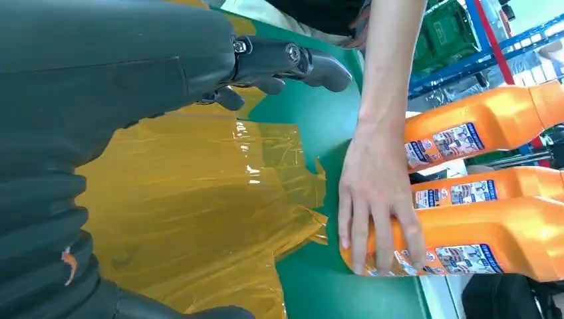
Given the spot at pixel (x=102, y=248) and the spot at pixel (x=529, y=111), the farther one from the lens is the spot at pixel (x=529, y=111).
The depth of the spot at pixel (x=421, y=55) exceeds that of the spot at pixel (x=344, y=53) by 163.6 centimeters.
In this photo, of the spot at pixel (x=353, y=112) and the spot at pixel (x=541, y=195), the more distant one is the spot at pixel (x=353, y=112).
The camera sees the spot at pixel (x=523, y=238) at a depth of 26.0 centimeters.
In the real scene, the spot at pixel (x=353, y=112) and the spot at pixel (x=421, y=55) are separated by 201.5 centimeters, point to point.
The distance of the spot at pixel (x=541, y=195) from the spot at pixel (x=523, y=238) is about 9.5 centimeters.
